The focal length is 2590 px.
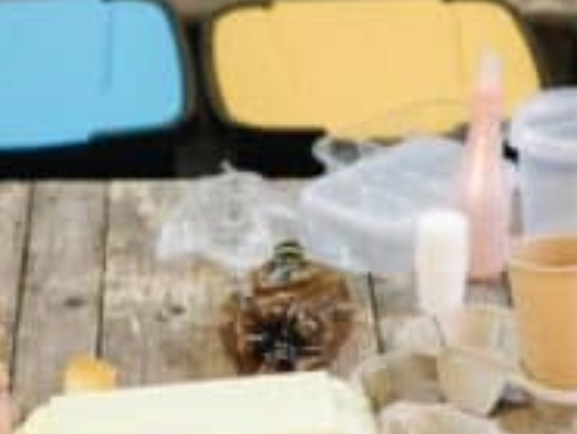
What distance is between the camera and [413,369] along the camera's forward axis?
9.16 ft

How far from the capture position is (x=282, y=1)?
191 inches

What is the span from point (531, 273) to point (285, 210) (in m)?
0.72

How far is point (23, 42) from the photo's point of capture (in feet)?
15.0

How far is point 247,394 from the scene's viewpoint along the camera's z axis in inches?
92.7

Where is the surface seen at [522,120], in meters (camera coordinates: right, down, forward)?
(0.31, -0.13, 3.50)

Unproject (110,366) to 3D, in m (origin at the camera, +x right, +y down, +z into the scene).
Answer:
(-0.20, 0.17, 2.90)

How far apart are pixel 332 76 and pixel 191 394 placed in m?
2.14

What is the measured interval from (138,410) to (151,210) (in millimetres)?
1103

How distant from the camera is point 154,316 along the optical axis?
309cm

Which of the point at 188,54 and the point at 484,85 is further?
the point at 188,54

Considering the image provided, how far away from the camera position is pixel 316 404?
91.8 inches

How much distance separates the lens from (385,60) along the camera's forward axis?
4.53 meters

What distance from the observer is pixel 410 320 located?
3.01m

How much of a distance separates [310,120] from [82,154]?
389 millimetres

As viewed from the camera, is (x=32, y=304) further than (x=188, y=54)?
No

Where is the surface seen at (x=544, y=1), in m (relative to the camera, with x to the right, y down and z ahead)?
(0.50, -0.42, 5.11)

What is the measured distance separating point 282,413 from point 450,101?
5.50 ft

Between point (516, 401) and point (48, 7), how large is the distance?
7.07 ft

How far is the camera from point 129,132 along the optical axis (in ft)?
13.8
